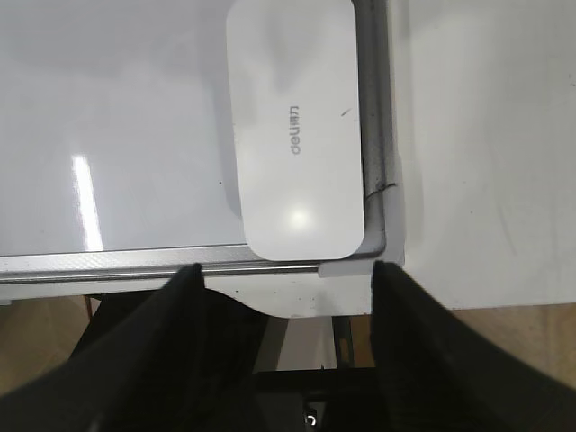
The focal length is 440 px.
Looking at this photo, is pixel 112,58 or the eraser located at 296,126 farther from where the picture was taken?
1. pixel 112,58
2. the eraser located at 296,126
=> 1
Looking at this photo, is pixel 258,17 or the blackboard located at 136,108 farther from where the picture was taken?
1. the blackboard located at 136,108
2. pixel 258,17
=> 1
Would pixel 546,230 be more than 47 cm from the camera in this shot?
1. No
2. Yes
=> 1
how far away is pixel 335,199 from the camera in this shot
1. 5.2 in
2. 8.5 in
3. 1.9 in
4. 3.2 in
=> 2
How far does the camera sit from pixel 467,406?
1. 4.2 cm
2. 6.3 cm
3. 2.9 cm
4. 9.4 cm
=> 2
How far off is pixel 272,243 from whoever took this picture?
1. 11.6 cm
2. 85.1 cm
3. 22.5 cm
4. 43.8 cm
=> 3
